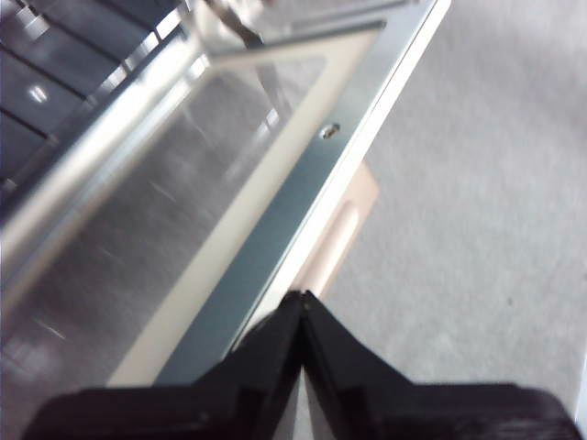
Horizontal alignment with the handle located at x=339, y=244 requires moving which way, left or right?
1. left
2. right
2.
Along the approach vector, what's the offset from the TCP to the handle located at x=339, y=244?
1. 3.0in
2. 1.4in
2.
